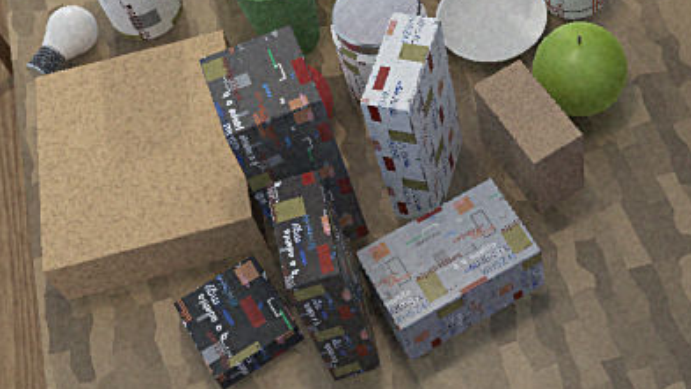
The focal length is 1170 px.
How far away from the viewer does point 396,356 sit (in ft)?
3.072

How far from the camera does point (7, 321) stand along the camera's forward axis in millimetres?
2058

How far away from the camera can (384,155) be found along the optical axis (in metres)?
0.908

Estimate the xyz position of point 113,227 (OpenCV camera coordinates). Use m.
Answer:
(-0.188, 0.026, 0.980)

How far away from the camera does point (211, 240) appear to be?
38.53 inches

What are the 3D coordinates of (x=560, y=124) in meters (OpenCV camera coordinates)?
(0.170, -0.055, 0.913)

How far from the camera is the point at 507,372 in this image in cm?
91.2

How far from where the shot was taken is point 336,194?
927 mm

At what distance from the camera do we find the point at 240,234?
98.0 centimetres

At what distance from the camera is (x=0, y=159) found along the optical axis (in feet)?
7.321

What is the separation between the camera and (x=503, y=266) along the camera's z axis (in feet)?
2.913

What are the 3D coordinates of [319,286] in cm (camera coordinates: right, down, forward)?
(-1.7, 6.1, 79.6)
